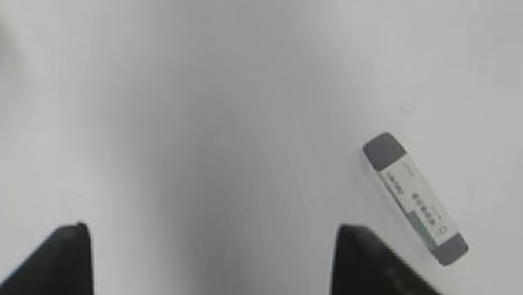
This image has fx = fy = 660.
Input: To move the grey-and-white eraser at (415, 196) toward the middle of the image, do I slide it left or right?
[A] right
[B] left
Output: [B]
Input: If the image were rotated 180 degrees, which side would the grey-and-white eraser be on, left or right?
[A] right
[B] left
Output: [B]
